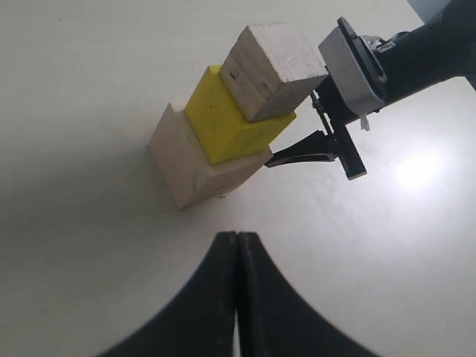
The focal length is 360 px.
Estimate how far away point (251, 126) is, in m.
0.278
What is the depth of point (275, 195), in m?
0.436
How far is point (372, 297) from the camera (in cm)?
43.2
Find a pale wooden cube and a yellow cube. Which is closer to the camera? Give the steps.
Pale wooden cube: at (271, 70), depth: about 24.4 cm
Yellow cube: at (227, 137), depth: about 28.8 cm
Comparison: 24.4 < 28.8
Answer: pale wooden cube
